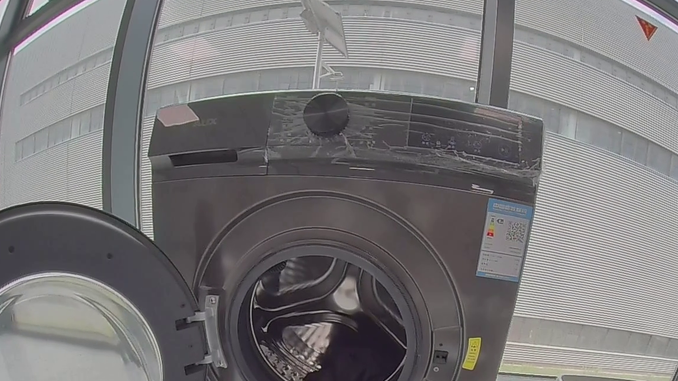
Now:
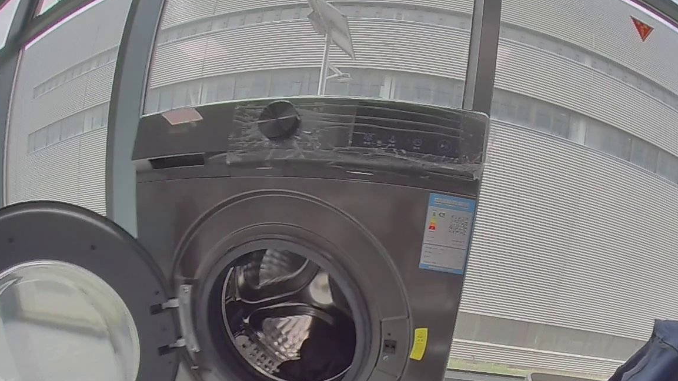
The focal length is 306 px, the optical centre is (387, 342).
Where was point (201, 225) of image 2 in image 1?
[231, 229]
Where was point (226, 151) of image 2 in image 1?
[264, 147]
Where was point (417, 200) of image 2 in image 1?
[476, 205]
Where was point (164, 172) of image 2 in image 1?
[188, 170]
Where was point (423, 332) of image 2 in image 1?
[476, 341]
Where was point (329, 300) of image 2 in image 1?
[354, 306]
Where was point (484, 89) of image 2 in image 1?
[500, 89]
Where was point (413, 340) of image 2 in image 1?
[466, 350]
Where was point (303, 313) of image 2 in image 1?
[324, 319]
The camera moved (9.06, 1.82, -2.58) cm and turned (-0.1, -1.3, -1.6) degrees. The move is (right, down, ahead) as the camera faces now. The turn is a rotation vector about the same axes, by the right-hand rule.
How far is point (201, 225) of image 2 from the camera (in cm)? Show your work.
Same point in image 1: (231, 229)
Lens distortion: too large to triangulate
Depth ≈ 44.1 cm
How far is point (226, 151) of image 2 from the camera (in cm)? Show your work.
Same point in image 1: (264, 147)
Lens distortion: too large to triangulate
Depth ≈ 37.9 cm
